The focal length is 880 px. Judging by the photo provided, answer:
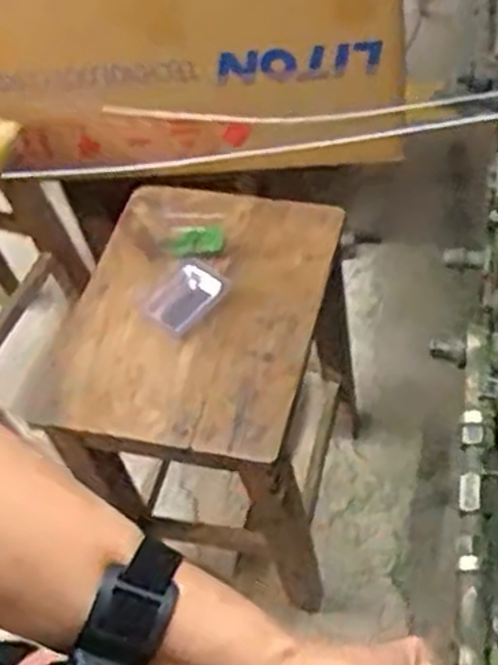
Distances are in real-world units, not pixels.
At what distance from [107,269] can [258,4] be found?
431 millimetres

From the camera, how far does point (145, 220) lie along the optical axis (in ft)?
3.350

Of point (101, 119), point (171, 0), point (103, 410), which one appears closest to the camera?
point (103, 410)

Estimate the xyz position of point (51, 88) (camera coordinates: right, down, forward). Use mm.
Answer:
(-276, -347, 1268)

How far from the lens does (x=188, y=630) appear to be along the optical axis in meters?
0.425

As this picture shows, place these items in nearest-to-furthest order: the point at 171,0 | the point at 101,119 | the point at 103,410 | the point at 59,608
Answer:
the point at 59,608, the point at 103,410, the point at 171,0, the point at 101,119

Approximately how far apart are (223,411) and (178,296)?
0.481 feet

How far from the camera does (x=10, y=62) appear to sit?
4.113 feet

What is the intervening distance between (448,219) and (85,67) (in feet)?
2.300

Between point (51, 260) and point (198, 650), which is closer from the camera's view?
point (198, 650)

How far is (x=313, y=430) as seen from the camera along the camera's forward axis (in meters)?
1.287

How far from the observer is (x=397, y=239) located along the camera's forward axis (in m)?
1.607

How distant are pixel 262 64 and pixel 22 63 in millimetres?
337

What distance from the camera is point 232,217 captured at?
100.1 cm

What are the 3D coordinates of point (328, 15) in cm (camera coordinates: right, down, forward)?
(10.4, -41.6, 112.5)

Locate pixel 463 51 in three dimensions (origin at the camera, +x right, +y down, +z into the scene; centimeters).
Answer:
(48.9, -64.5, 193.2)

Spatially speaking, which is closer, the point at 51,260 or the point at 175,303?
the point at 175,303

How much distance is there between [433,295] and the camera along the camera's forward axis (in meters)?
1.526

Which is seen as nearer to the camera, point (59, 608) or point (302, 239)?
point (59, 608)

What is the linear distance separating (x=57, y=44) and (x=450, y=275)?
2.417 ft

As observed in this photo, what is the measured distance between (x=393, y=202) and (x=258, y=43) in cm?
54.6

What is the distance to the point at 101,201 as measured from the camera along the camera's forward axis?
1.460m

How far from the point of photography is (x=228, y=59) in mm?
1182
